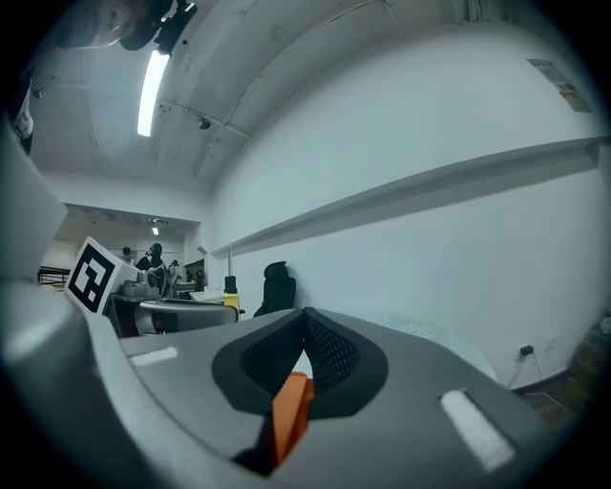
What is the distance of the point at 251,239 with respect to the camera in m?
1.69

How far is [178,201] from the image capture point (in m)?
2.27

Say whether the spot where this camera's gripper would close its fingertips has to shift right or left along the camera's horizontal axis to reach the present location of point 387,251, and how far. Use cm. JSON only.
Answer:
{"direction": "right", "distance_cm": 48.7}

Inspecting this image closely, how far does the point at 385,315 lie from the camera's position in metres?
0.75

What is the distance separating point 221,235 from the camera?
213.6 cm

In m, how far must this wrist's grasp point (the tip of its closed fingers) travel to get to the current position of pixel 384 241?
0.85

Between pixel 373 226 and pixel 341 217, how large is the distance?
243 millimetres

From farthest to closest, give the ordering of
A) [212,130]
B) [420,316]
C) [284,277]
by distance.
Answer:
[212,130] > [284,277] > [420,316]

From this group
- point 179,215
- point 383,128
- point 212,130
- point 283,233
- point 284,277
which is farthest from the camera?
point 179,215

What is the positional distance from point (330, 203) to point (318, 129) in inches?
26.98

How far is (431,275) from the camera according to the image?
619 mm

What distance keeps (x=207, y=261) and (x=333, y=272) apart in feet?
8.58

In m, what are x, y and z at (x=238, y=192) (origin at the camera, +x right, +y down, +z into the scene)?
(-0.941, -0.671, 1.830)

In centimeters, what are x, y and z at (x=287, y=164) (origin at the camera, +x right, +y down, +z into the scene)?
(-16.6, -68.6, 120.3)

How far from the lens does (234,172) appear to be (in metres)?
2.03

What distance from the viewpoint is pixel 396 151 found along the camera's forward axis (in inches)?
25.35

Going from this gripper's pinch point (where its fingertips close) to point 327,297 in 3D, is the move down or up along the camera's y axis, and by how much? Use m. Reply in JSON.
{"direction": "down", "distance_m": 0.367}

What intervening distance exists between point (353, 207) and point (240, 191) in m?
1.55

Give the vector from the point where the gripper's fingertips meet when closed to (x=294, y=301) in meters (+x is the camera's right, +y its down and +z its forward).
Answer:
(-0.099, 0.487, 1.123)

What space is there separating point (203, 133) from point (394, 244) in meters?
2.85

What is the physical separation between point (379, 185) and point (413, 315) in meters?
0.75

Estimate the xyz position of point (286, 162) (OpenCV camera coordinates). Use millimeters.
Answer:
(-177, -713, 1216)

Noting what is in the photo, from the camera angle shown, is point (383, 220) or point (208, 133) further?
point (208, 133)

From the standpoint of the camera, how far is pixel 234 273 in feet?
6.69

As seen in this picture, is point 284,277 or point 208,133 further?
point 208,133

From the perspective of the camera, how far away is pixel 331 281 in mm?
1016

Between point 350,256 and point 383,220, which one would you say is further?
point 350,256
